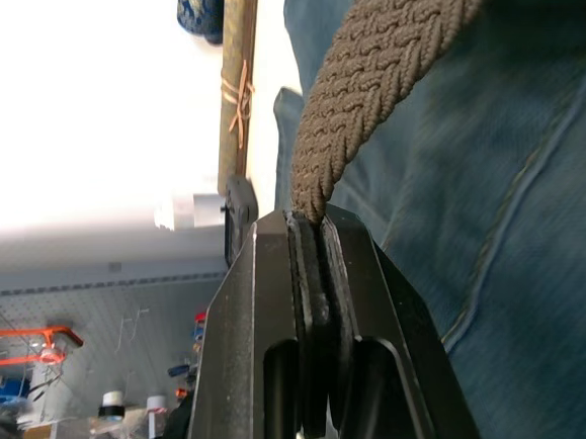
> Give me the range from the camera to pixel (64, 100). [cm] Answer in JSON.
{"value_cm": 64.2}
> Can you tell how far pixel (580, 160) is from the camera, in cm? Answer in JSON.
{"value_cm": 9.0}
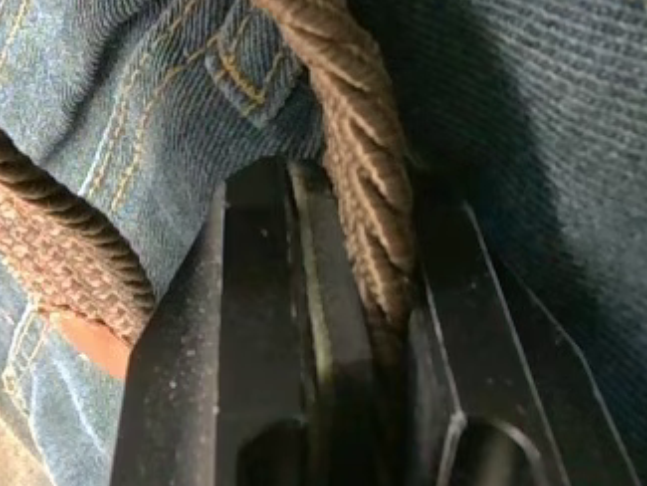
> Give me the range from the camera to pixel (90, 20). [cm] Answer in JSON.
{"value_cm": 12.0}
> Can you tell how far pixel (480, 297) is from the camera, in cm? Answer in JSON.
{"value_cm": 6.6}
